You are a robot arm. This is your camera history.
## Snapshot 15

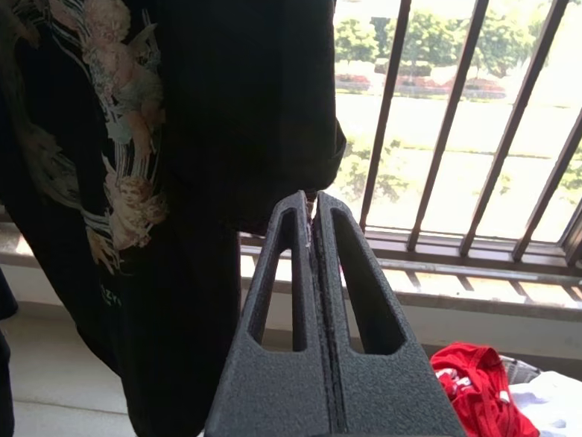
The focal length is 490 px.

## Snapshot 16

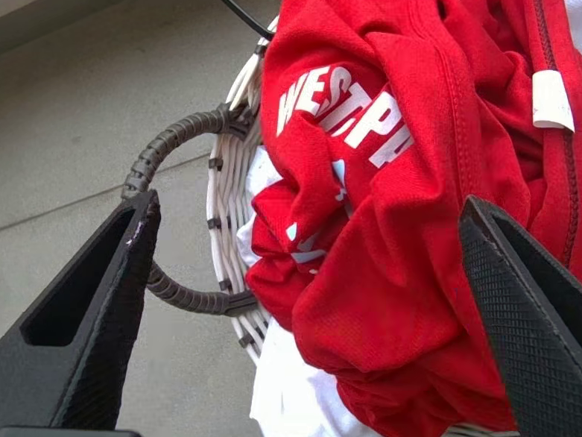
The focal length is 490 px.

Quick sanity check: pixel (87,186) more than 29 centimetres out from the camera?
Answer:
Yes.
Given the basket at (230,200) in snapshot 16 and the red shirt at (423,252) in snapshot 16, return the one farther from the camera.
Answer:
The basket.
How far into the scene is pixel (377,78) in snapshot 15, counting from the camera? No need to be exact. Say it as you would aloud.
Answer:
Ninety-four centimetres.
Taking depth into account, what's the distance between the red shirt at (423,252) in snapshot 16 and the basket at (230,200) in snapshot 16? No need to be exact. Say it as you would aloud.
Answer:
Fifteen centimetres.
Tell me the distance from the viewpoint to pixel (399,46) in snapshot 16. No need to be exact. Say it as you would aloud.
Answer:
Twenty centimetres.
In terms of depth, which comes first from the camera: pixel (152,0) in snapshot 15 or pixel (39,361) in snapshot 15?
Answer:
Pixel (152,0) in snapshot 15.
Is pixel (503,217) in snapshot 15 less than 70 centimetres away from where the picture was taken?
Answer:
No.
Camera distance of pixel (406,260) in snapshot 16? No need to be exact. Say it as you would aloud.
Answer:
Nineteen centimetres.
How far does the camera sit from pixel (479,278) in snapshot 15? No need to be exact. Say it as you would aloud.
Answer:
One hundred eighteen centimetres.
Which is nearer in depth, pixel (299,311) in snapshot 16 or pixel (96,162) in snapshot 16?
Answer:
Pixel (299,311) in snapshot 16.
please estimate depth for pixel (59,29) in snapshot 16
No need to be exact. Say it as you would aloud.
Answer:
Sixty-five centimetres.
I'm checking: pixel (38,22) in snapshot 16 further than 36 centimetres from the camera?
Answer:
Yes.
